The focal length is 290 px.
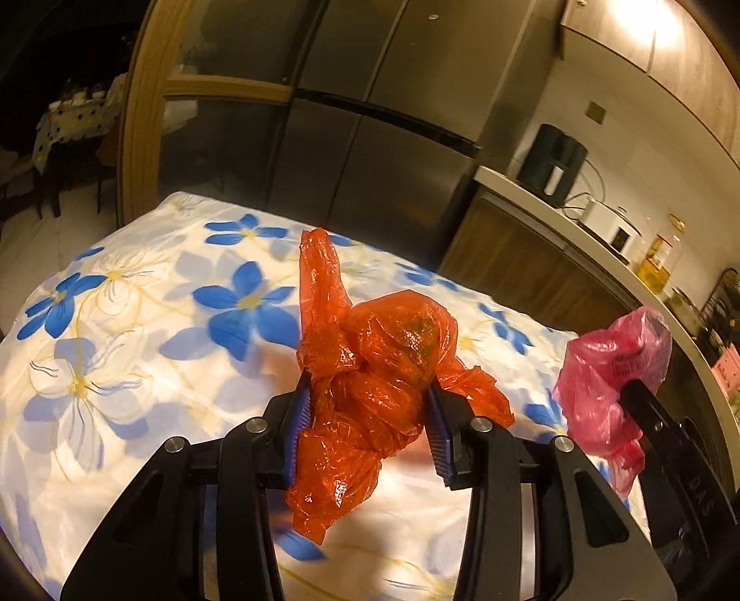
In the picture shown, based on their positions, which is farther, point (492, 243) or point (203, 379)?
point (492, 243)

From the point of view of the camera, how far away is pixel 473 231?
0.82 metres

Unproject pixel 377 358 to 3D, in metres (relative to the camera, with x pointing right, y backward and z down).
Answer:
(0.003, -0.096, 0.019)

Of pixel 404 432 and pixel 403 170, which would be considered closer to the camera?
pixel 404 432

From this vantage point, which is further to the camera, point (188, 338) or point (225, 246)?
point (225, 246)

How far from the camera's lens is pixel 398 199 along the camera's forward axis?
77.9 cm

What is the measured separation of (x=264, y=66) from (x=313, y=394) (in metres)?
1.21

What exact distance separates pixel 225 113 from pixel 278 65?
0.985ft

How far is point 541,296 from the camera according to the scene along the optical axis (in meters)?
0.76

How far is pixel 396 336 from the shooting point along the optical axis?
9.9cm

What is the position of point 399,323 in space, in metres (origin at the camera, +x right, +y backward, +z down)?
(0.011, -0.102, 0.007)

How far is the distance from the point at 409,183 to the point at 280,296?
624 millimetres

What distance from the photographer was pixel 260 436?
6.9cm

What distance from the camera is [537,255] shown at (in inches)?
28.64

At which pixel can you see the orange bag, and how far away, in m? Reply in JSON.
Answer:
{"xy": [379, 370], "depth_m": 0.095}

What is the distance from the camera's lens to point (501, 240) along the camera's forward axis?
0.78 metres

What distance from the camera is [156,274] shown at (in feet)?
0.66

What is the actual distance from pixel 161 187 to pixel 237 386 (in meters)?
0.98
